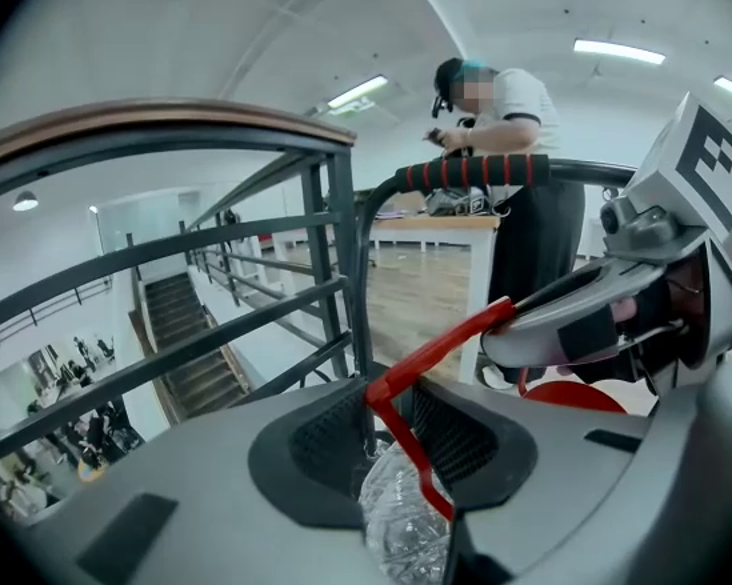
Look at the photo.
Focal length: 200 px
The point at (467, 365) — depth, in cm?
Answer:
68
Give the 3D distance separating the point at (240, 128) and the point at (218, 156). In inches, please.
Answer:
244
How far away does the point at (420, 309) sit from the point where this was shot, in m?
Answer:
1.64
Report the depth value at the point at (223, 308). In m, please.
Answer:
2.39
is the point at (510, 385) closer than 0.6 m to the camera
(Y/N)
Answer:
N
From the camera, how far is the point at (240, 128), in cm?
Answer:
27
